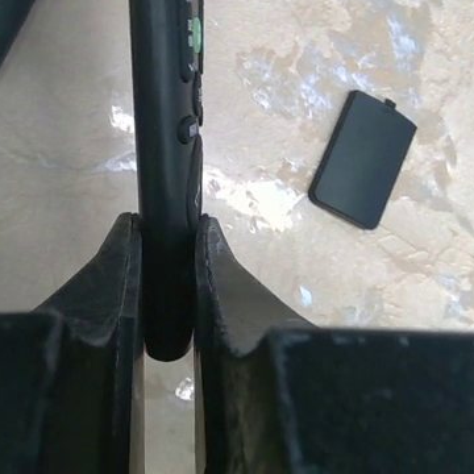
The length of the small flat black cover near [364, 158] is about 0.059 meters.
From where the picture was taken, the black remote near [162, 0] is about 0.109 meters away.
